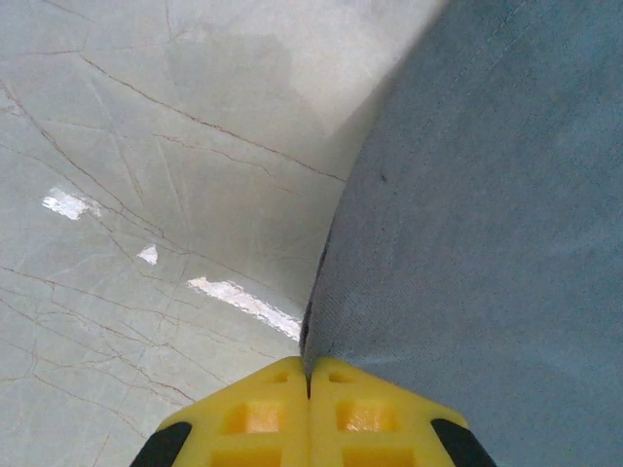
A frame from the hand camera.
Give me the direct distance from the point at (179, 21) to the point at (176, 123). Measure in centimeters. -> 2.3
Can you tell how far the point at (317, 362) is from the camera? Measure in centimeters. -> 8.5
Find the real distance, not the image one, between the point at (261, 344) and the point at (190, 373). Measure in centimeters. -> 2.5
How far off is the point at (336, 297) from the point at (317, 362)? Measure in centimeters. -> 3.5
